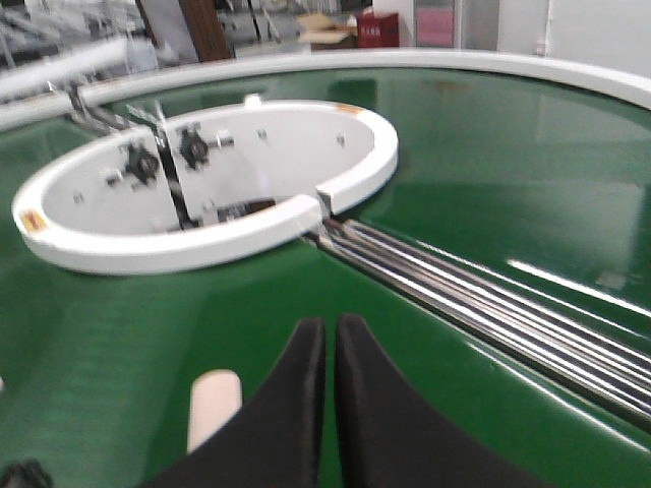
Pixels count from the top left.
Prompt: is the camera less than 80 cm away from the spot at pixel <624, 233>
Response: Yep.

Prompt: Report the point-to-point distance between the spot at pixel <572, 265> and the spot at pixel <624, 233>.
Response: Around 10.2 cm.

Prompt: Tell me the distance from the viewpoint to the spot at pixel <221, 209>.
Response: Around 119.5 cm.

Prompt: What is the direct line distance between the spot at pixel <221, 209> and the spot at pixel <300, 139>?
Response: Around 25.7 cm.

